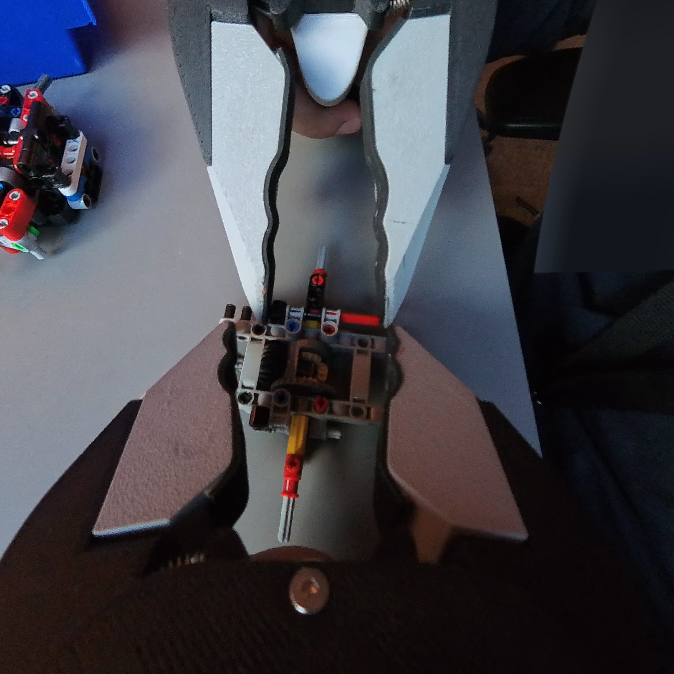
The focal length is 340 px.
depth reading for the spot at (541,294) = 196 mm.
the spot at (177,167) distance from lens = 199 mm.
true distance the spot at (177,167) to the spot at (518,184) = 1275 mm.
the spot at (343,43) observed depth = 129 mm.
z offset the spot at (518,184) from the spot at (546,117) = 906 mm.
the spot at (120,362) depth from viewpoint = 154 mm.
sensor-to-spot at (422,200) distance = 127 mm.
